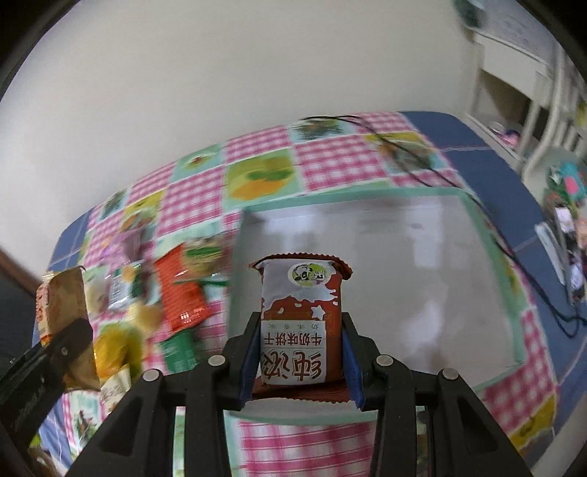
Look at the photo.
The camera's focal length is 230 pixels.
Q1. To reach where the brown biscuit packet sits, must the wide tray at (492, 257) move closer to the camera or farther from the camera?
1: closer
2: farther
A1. 1: closer

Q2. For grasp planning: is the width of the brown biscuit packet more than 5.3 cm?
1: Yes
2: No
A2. 2: No

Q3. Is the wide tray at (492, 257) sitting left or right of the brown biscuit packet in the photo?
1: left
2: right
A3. 2: right

